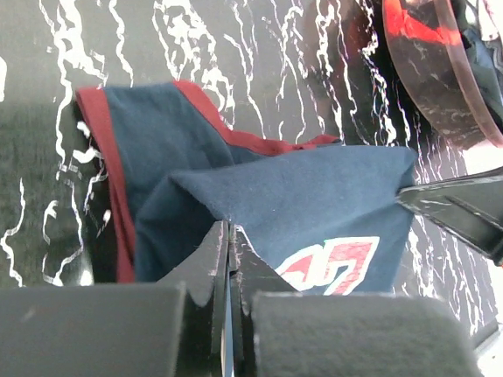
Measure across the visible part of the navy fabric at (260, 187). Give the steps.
Physical size: about 22.0 cm
Edge pixels: (125, 181), (395, 193)
Size in the image = sqrt((395 - 125)^2 + (193 - 181)^2) = 270 px
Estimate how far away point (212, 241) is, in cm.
11.8
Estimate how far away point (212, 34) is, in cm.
34.7
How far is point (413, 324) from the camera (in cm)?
3.3
